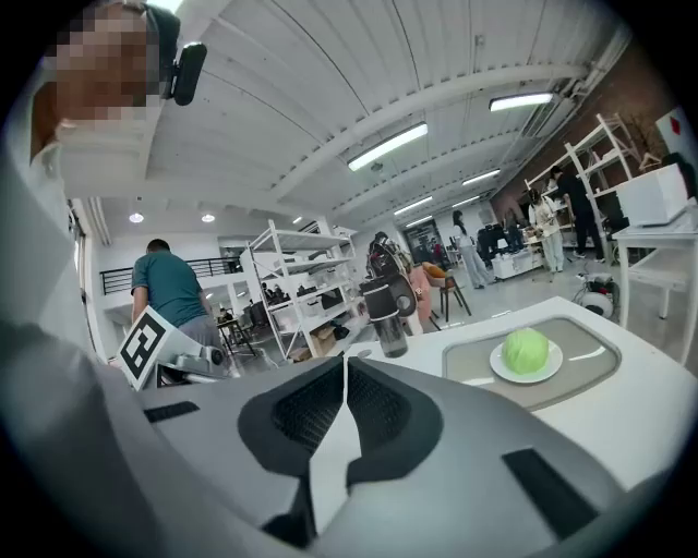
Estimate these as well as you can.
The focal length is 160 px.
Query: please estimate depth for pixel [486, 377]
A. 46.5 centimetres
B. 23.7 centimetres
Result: B
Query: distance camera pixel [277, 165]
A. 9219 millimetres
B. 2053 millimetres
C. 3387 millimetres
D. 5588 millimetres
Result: B
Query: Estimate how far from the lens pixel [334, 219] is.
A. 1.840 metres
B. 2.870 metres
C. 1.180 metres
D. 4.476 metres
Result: D
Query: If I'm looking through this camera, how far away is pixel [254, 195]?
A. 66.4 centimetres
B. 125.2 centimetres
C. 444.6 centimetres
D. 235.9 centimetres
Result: D
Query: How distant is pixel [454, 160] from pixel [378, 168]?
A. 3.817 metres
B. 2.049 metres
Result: B
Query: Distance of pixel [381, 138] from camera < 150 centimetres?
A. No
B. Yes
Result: A
